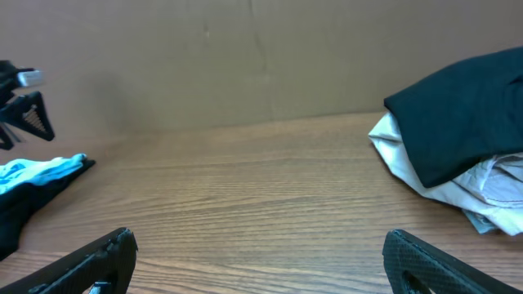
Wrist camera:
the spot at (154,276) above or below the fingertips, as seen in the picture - Below
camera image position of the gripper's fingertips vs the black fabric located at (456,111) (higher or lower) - Lower
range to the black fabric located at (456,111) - 29.6 centimeters
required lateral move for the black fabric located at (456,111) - Right
